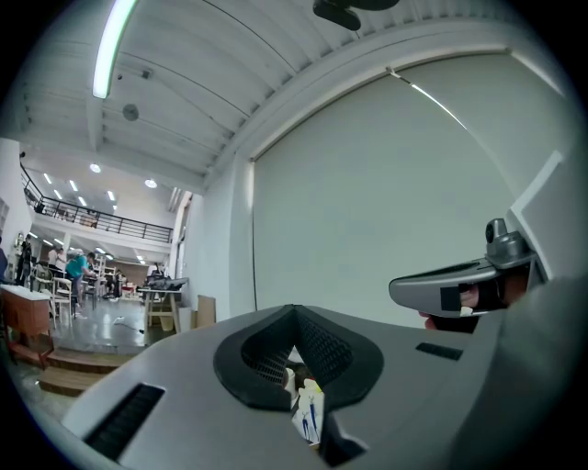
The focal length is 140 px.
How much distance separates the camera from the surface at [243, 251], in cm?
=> around 116.7 cm
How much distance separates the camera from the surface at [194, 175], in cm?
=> around 185.2 cm
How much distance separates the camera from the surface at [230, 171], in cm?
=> around 145.1 cm
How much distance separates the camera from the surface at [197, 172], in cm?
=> around 186.2 cm
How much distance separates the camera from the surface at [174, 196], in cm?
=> around 459.7 cm
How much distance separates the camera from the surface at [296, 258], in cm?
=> around 92.5 cm
